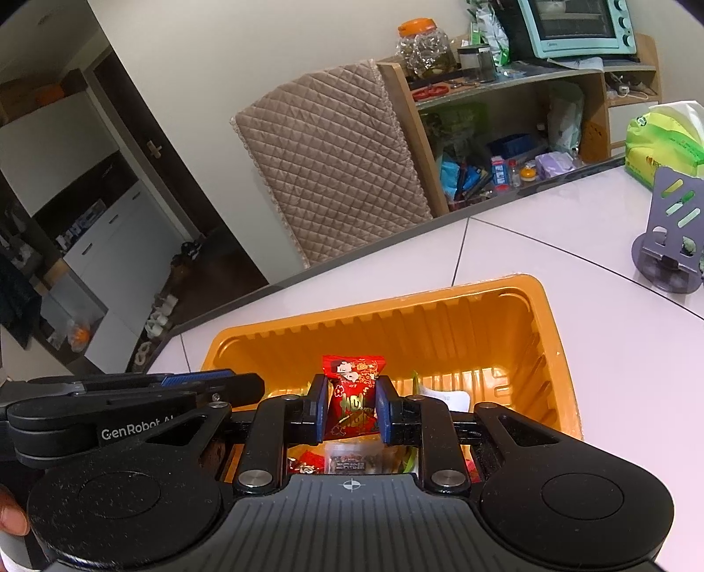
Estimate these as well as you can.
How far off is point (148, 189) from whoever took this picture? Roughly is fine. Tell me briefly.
The range from the camera to point (148, 189) is 2404 millimetres.

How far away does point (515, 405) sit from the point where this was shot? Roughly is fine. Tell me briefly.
Along the camera's viewing axis, point (515, 405) is 201 millimetres out.

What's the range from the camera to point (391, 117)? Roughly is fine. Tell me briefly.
The image puts point (391, 117) at a depth of 784 millimetres.

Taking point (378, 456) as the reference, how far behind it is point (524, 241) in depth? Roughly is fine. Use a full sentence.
Behind point (378, 456), at a greater camera distance, sits point (524, 241), by 108 millimetres.

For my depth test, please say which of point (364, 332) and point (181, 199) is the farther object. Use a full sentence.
Of point (364, 332) and point (181, 199), the one with the larger depth is point (181, 199).

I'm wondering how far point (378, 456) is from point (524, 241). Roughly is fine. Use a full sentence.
The segment joining point (524, 241) and point (378, 456) has a length of 257 millimetres.

